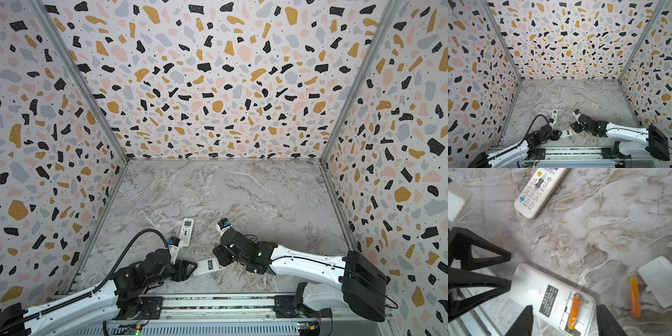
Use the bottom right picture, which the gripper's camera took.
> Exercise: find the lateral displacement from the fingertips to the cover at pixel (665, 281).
It's 4.9 inches to the right.
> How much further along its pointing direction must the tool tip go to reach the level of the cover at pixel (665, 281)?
2.3 inches along the approach axis.
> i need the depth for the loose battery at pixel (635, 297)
Its depth is about 6.3 inches.
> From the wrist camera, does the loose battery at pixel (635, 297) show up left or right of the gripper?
I'd say right.
